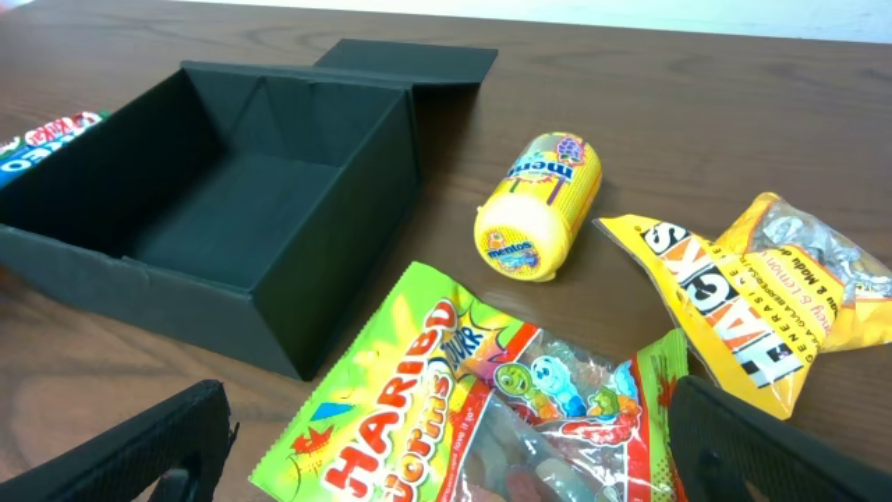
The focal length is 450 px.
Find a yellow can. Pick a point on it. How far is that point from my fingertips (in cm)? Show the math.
Where the fingertips would meet: at (440, 415), depth ≈ 9.5 cm
Yellow can: at (534, 211), depth ≈ 25.0 cm
Ahead = object depth − fingertip depth = 25.0 − 9.5 = 15.5 cm
Right of the fingertips ≈ 5.1 cm
Down from the fingertips ≈ -5.6 cm
Distance = √(ahead² + right² + down²) = √(15.5² + 5.1² + (-5.6)²) = 17.3 cm
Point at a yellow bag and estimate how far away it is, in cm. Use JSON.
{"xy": [775, 292], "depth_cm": 19.9}
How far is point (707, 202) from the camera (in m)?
0.317
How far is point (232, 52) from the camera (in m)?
0.560
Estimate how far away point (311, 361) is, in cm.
25.0
